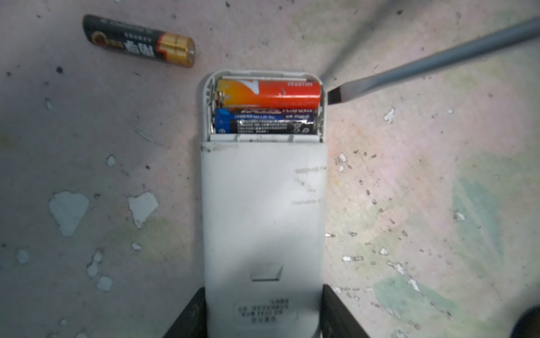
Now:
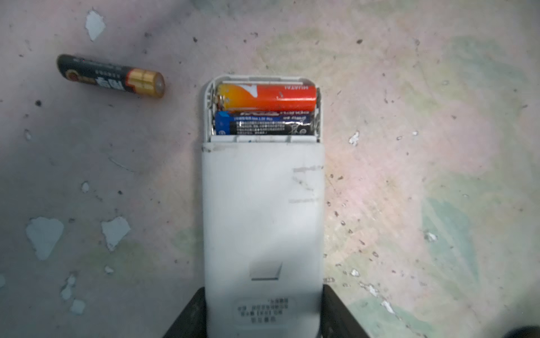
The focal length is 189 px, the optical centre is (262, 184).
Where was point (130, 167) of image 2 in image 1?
[158, 141]
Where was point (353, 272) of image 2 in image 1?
[382, 251]
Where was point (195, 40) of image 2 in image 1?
[227, 5]
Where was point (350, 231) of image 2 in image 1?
[381, 210]
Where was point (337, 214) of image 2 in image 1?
[368, 192]
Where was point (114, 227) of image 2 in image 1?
[142, 203]
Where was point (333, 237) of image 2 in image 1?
[364, 216]
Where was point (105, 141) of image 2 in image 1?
[131, 112]
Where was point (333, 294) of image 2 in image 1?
on the gripper
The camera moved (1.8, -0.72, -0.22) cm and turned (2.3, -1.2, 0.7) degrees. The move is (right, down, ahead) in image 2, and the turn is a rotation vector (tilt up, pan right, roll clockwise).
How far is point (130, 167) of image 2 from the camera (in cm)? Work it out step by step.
In image 1: (158, 141)
Lens distortion: small
Corrected for the turn = (158, 141) rotated by (-2.3, 1.2, -0.7) degrees = (163, 151)
Disparity in x = 163 - 130 = 33 px
Pixels from centre = 163 - 262 = -99 px
Depth = (focal length * move right - pixels from centre * move ahead) / disparity = (189 * 1.8 - (-99) * (-0.22)) / 33 = (340.2 - 21.78) / 33 = 318.42 / 33 = 9.6 cm
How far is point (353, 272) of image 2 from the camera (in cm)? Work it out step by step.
In image 1: (382, 251)
Lens distortion: small, but non-square pixels can throw off triangulation
Depth: about 9.9 cm
